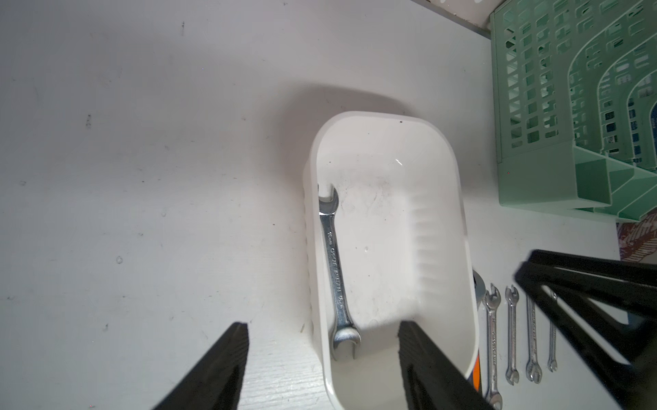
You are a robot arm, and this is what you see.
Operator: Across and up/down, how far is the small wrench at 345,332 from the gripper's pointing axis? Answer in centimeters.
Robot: right 2.2 cm, down 14.0 cm
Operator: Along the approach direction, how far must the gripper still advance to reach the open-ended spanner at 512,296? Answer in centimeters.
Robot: 18.3 cm
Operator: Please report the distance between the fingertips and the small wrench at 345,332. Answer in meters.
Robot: 0.171 m
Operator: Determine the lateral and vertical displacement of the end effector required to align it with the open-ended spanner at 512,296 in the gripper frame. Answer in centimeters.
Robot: right 28.0 cm, down 18.8 cm
